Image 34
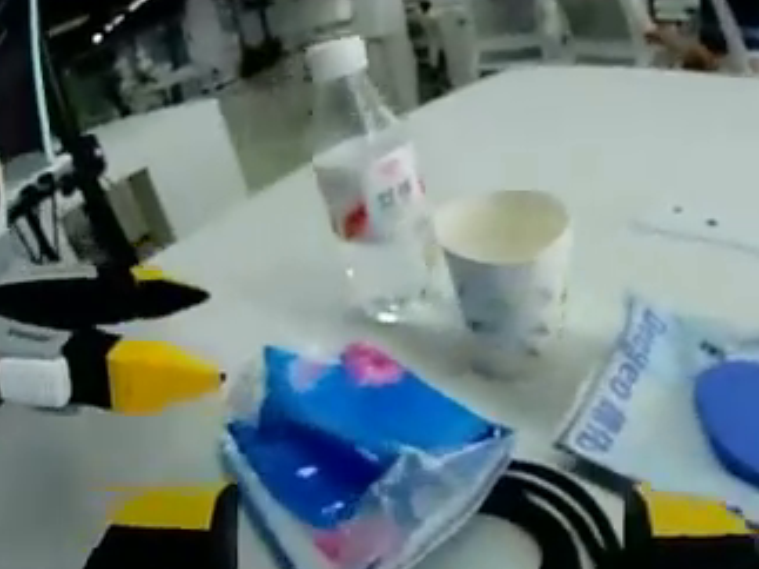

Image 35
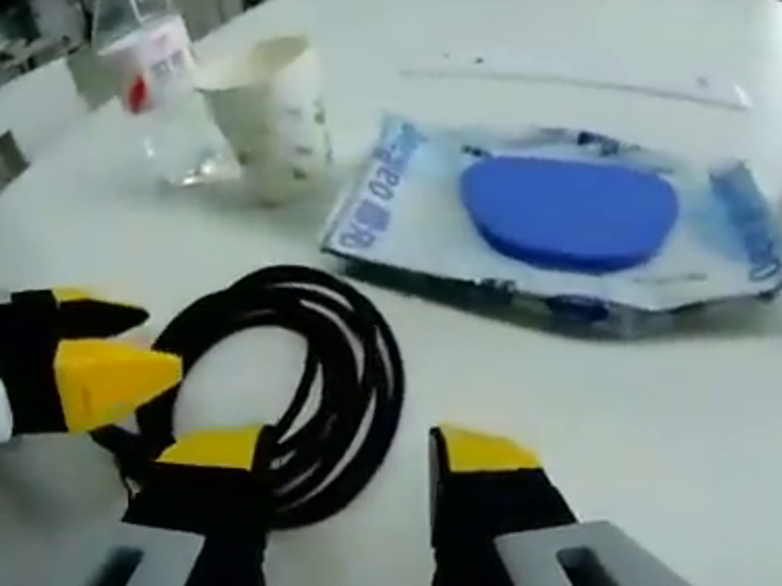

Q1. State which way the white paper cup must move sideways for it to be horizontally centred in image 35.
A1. right

